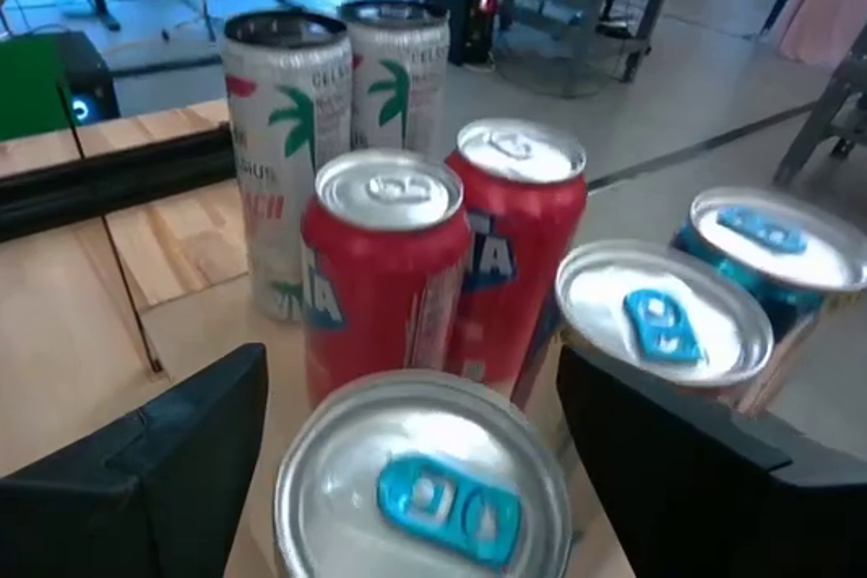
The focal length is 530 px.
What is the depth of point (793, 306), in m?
0.145
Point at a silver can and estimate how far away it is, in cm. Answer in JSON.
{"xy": [288, 47], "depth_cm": 21.2}
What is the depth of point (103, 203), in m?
0.457
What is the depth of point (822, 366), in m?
1.500
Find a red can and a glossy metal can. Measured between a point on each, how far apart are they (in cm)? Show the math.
Red can: at (385, 229), depth ≈ 17.6 cm
Glossy metal can: at (799, 258), depth ≈ 15.2 cm
Difference in the image plane ≈ 12.1 cm
Depth difference = 17.6 - 15.2 = 2.4 cm
Distance = √(difference in the image plane² + depth difference²) = √(12.1² + 2.4²) = 12.3 cm
